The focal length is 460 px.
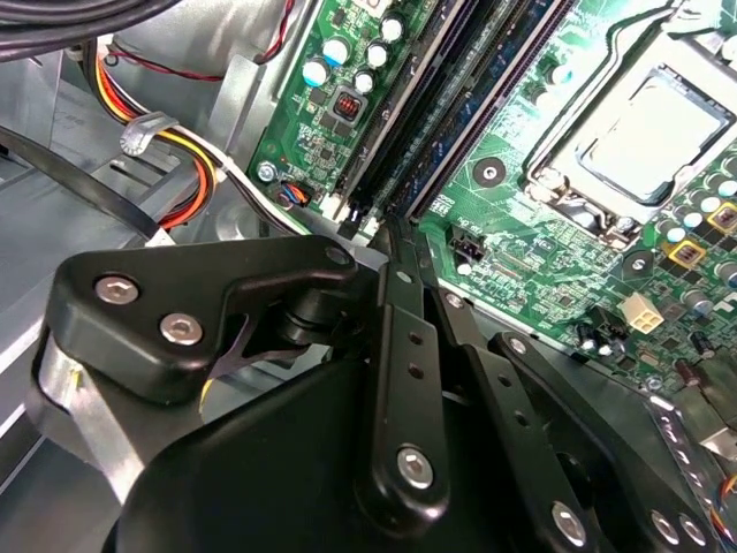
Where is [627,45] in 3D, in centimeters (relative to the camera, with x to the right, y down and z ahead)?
(8.2, -7.2, 14.3)

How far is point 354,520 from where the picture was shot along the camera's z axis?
0.199 ft

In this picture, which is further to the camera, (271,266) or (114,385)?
(271,266)

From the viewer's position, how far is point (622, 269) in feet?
0.619

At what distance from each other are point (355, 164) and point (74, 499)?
15.2cm

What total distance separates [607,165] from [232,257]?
0.135m

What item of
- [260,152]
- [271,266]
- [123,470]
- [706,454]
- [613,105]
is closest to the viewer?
[123,470]

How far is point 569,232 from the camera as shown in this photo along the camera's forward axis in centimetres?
18.2

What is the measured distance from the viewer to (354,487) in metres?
0.065

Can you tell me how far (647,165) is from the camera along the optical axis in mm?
159

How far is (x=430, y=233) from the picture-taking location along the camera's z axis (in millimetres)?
189

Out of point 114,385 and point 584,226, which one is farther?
point 584,226

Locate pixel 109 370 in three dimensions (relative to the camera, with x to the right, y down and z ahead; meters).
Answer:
(-0.040, 0.015, 0.071)

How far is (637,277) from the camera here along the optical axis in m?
0.190

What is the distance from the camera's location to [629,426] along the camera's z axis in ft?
0.682

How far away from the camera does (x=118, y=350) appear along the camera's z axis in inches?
2.71

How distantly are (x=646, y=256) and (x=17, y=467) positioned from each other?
240mm

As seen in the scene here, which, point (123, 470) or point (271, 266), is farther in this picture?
point (271, 266)

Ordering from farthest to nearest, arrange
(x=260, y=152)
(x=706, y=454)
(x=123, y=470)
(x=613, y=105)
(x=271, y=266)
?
(x=706, y=454), (x=260, y=152), (x=613, y=105), (x=271, y=266), (x=123, y=470)

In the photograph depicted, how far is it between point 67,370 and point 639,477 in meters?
0.107

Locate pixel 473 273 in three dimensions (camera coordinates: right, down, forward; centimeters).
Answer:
(4.6, 0.0, 19.7)

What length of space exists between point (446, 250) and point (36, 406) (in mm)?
148

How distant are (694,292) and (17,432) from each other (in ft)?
0.825
